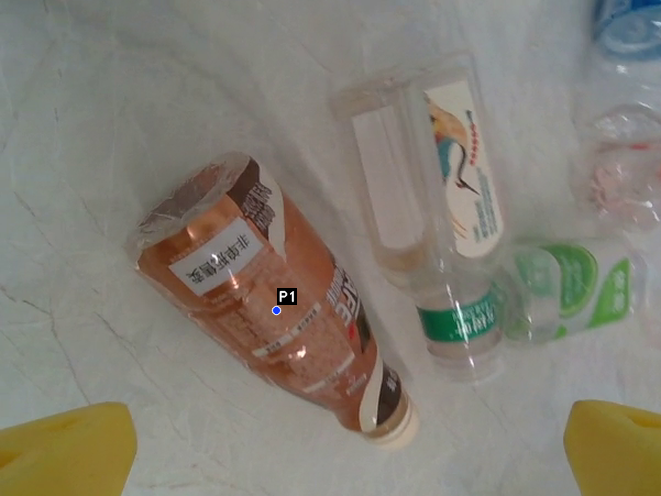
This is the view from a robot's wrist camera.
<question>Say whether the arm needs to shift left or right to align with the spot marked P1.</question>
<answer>Should be left.</answer>
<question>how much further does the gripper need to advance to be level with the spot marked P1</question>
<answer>The spot marked P1: 5.8 cm.</answer>
